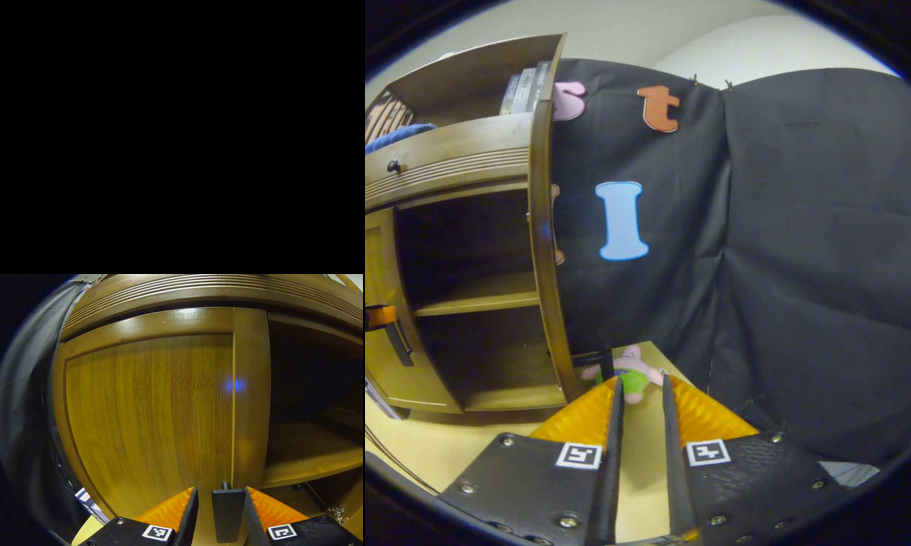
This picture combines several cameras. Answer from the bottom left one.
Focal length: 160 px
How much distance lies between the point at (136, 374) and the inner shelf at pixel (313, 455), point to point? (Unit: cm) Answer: That's roughly 26.4 cm.
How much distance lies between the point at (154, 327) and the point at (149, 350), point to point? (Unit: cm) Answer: That's roughly 2.5 cm.
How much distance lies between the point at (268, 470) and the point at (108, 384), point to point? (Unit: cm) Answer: That's roughly 21.3 cm.
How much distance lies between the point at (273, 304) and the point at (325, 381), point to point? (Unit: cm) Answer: That's roughly 33.2 cm.
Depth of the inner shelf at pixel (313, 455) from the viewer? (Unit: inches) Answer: 6.4 in from the camera.
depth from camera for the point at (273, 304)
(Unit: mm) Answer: 97 mm from the camera.
